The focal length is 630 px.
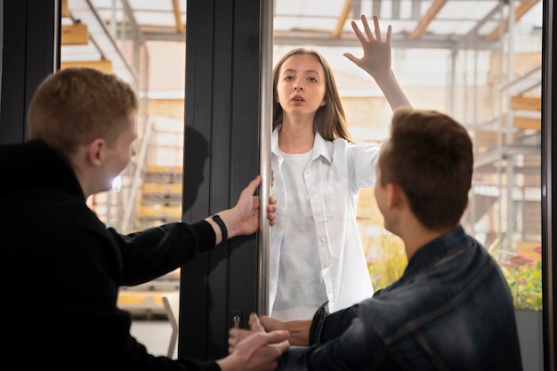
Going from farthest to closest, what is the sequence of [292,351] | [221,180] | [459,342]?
[221,180] → [292,351] → [459,342]

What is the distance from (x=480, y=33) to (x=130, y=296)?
54.1 inches

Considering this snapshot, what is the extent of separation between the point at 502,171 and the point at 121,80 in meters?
1.19

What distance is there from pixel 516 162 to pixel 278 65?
2.66 ft

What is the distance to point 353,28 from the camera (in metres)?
1.99

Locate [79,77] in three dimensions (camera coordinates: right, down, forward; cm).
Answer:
(-45, -24, 143)

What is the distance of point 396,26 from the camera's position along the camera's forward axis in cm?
199

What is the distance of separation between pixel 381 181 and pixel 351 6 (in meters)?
0.76

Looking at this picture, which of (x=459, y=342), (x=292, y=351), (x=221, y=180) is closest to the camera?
(x=459, y=342)

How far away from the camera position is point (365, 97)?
77.2 inches

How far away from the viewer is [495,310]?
1.34m

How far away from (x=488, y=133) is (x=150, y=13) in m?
1.12

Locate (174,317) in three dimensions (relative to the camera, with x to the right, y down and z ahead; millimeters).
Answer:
(-322, 409, 1968)

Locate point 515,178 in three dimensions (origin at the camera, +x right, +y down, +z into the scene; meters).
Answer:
(0.75, -0.02, 2.00)

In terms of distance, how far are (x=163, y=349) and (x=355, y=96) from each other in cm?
99

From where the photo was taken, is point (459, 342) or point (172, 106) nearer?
point (459, 342)

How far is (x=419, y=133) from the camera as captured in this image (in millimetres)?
1392

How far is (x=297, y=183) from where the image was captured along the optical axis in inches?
77.5

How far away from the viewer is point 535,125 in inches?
79.4

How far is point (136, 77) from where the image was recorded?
198 cm

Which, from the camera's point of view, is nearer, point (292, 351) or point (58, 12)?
point (292, 351)

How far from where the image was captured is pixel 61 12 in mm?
2020

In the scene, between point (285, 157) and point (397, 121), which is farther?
point (285, 157)
